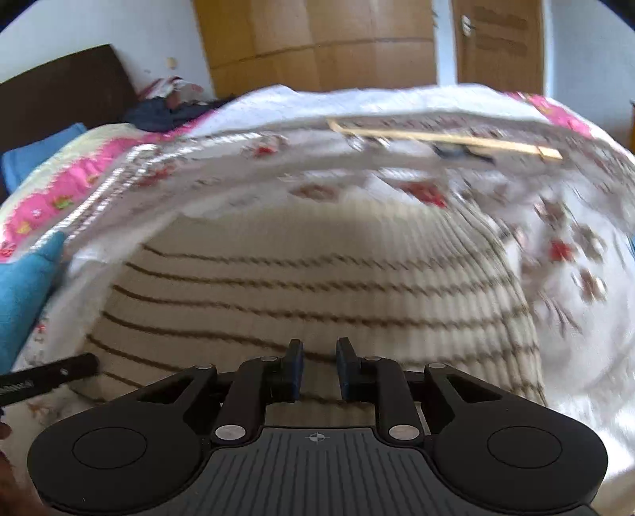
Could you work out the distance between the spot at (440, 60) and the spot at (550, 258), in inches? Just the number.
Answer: 84.3
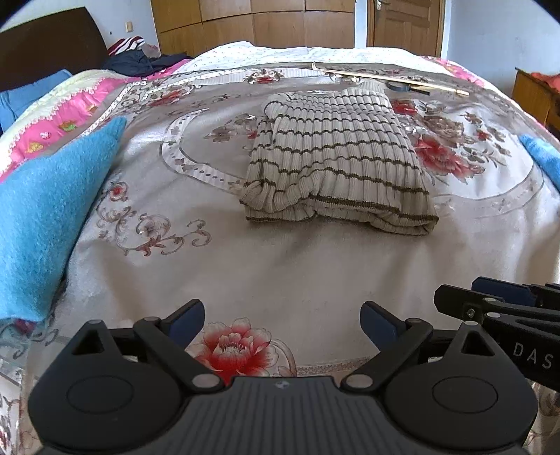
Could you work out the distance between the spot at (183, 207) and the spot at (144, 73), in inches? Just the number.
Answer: 39.4
